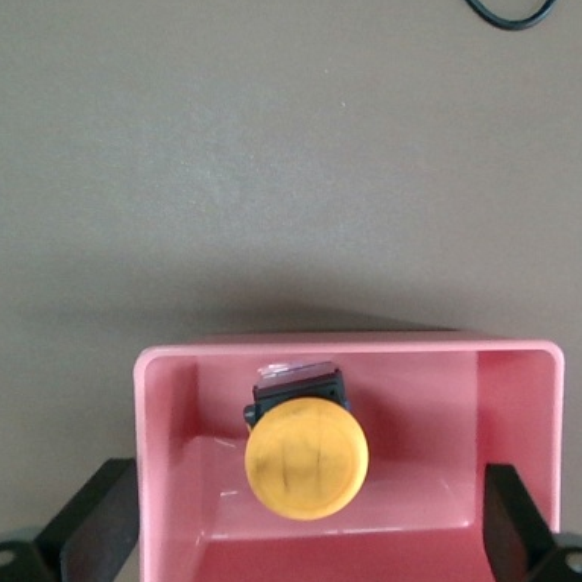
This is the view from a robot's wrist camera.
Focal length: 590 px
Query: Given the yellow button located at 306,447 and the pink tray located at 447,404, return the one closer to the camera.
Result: yellow button
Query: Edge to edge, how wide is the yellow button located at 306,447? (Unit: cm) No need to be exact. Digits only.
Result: 4
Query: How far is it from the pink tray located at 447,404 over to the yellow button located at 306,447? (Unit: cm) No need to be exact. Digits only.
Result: 10
